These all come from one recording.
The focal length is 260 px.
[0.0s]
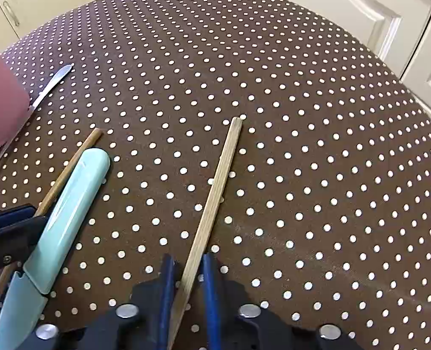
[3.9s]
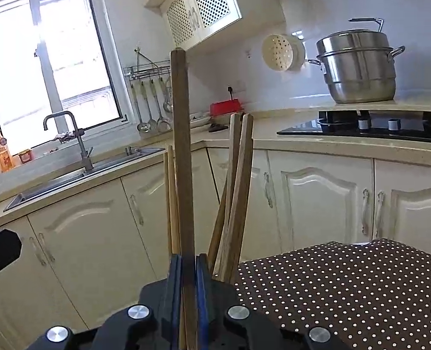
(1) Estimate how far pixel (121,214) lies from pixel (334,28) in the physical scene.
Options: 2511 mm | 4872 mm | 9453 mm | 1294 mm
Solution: 1294 mm
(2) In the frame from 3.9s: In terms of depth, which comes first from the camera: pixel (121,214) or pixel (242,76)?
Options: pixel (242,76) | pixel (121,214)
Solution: pixel (121,214)
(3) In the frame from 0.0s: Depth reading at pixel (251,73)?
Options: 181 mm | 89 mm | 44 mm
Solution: 181 mm
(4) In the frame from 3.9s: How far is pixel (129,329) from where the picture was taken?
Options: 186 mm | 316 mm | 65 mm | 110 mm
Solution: 65 mm
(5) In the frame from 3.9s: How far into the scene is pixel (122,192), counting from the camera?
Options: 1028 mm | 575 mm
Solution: 1028 mm
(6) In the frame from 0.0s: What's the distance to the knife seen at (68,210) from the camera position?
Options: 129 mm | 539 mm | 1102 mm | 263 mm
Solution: 129 mm
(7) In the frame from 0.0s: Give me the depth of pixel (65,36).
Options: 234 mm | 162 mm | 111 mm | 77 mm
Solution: 234 mm
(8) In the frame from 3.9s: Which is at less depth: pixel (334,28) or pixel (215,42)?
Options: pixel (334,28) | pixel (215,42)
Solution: pixel (334,28)
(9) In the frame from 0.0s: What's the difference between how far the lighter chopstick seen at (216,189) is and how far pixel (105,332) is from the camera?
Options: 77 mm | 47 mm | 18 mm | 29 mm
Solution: 77 mm
